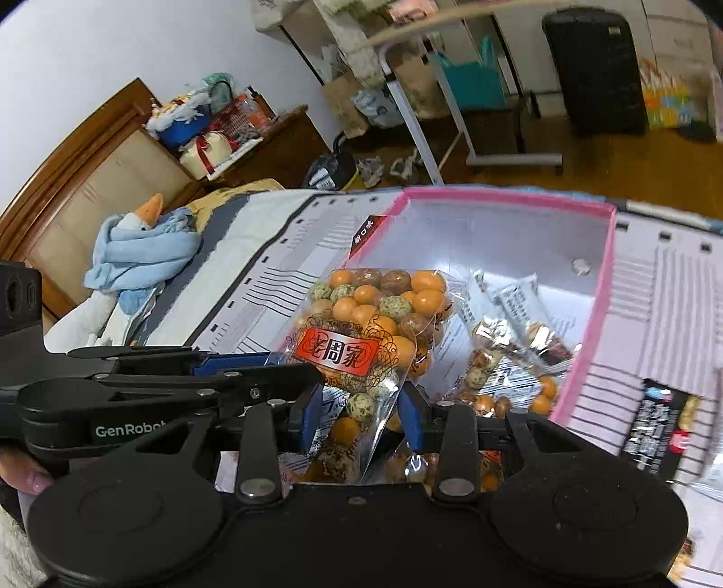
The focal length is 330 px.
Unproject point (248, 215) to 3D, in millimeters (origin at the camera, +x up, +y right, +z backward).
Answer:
(246, -264, -778)

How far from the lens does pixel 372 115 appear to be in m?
1.378

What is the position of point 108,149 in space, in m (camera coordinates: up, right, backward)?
(0.596, -0.890, -0.859)

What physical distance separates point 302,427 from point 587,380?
0.232 m

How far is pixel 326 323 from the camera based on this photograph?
163mm

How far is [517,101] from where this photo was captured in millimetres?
1058

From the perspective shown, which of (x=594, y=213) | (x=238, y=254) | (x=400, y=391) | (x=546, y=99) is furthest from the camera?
(x=546, y=99)

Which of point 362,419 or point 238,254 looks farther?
point 238,254

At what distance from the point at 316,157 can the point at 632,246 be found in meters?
1.145

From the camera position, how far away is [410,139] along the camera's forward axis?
1.510m

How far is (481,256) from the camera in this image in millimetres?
319

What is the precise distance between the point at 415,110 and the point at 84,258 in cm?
141.5

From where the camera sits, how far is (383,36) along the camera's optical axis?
0.639 meters

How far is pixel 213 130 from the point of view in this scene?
3.398ft

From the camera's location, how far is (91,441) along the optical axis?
8.1 cm

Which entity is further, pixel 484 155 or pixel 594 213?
pixel 484 155

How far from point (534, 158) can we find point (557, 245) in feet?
3.265

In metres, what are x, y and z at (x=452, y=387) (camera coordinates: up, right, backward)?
(-0.054, 0.072, -0.238)

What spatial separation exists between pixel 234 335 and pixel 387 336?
15.96 inches

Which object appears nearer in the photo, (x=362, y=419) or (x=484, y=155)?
(x=362, y=419)

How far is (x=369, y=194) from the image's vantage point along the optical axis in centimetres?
55.0

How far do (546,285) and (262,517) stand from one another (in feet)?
1.024

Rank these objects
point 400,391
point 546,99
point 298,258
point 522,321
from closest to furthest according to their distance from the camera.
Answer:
point 400,391 < point 522,321 < point 298,258 < point 546,99
